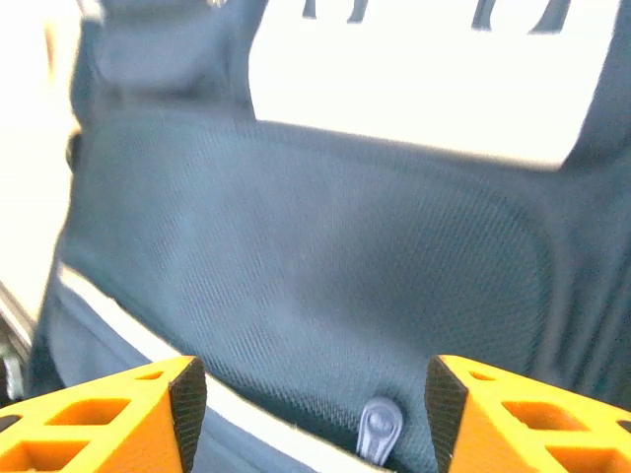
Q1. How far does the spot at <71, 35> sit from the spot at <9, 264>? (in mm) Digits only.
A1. 242

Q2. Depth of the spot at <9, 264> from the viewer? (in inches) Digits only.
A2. 16

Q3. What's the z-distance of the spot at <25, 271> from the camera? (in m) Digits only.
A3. 0.38

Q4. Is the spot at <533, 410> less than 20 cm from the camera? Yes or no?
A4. Yes.

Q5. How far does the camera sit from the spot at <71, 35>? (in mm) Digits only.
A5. 365

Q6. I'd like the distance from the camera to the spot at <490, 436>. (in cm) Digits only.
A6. 6

